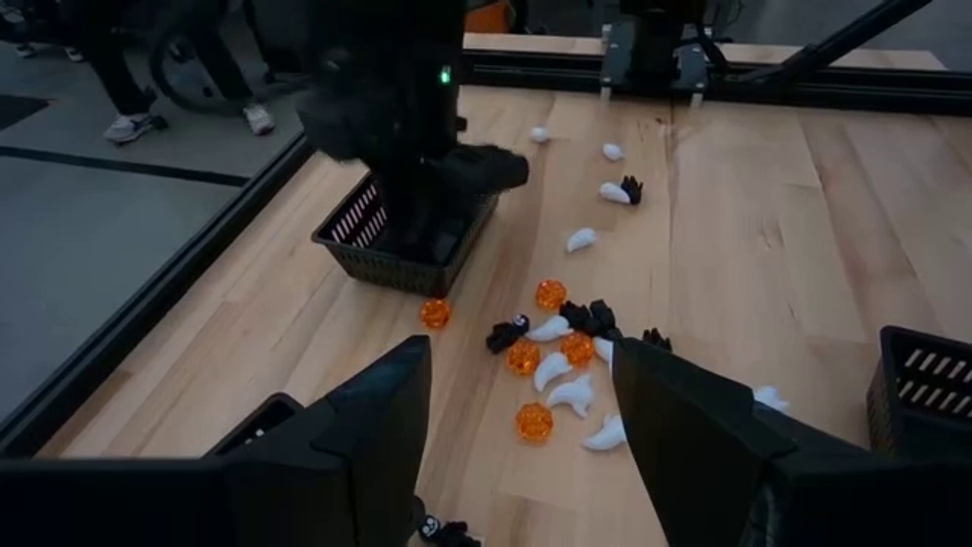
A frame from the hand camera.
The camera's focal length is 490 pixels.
Suppose someone nudged the white ghost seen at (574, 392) closer to the gripper. In the camera's view, would it shift left or right?
Left.
Does moving the basket seen at (919, 394) to the image centre require increasing its x-coordinate?
No.
Looking at this photo directly, which side of the picture is the basket seen at (919, 394) on, left or right?
Right.
